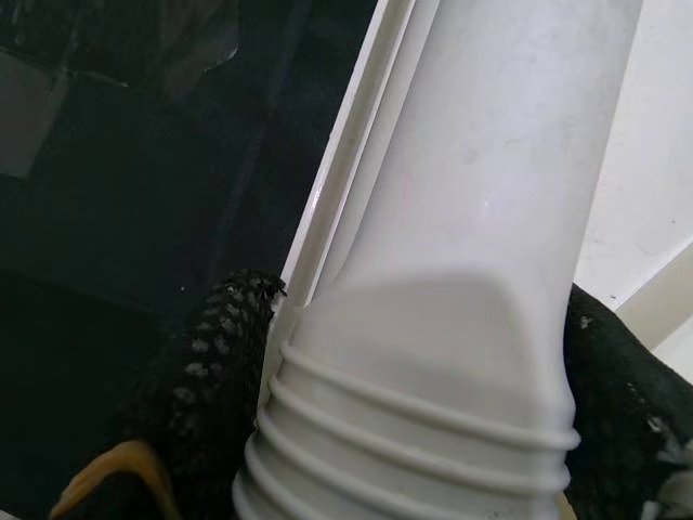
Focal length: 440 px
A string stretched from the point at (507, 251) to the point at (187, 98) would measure 117 mm.
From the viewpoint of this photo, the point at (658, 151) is 124 mm away.
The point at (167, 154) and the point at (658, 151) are 147 mm apart.
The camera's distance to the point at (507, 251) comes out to 70 mm.
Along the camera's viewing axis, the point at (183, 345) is 64 mm out.
